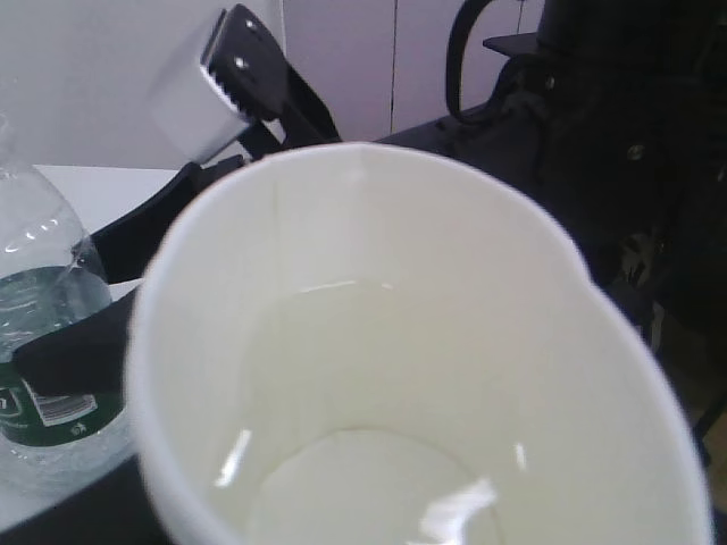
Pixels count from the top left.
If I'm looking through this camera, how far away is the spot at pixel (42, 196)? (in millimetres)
About 210 millimetres from the camera.
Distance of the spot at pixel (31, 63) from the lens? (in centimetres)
The depth is 66.6 centimetres.
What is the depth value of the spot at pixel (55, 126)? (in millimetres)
I'd say 739 millimetres.
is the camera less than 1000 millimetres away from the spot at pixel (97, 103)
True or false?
True
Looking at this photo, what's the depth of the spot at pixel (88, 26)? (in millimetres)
The camera is 777 millimetres from the spot at pixel (88, 26).
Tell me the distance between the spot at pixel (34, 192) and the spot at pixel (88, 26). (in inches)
Looks like 27.2 inches.
